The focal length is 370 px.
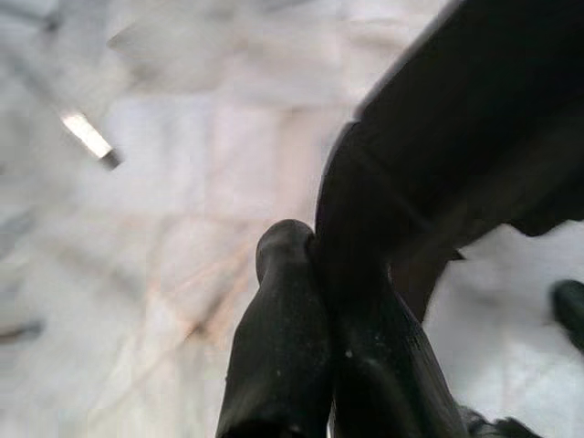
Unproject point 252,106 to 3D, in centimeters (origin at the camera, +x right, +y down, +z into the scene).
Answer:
(-8.8, -24.3, 76.8)

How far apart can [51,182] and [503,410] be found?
963 mm

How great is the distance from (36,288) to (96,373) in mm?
229

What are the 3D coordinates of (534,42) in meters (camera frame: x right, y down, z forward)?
(0.053, -0.039, 0.080)

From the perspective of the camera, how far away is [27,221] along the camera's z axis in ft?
2.619

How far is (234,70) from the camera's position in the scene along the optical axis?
0.788 m

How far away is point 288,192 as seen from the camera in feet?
2.354

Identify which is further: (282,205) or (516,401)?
(282,205)

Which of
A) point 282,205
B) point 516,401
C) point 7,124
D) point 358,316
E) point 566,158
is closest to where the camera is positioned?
point 358,316

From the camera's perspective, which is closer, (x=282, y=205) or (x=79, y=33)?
(x=282, y=205)

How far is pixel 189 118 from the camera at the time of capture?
78.1 cm

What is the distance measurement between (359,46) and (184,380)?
74.5 centimetres

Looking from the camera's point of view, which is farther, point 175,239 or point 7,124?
point 7,124

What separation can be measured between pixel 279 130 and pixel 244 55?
0.197 m

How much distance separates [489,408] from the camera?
21.64 inches

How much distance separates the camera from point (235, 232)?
70.9cm

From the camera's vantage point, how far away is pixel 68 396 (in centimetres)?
72.8

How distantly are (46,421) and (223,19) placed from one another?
36.37 inches

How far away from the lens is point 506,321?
0.572 metres

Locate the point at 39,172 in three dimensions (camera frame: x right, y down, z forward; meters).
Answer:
(-0.571, -0.112, 0.812)

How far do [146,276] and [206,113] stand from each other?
0.361m

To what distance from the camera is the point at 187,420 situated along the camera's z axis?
649mm

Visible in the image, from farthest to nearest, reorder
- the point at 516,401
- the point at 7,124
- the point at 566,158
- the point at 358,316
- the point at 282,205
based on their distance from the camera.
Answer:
the point at 7,124 > the point at 282,205 > the point at 516,401 > the point at 566,158 > the point at 358,316
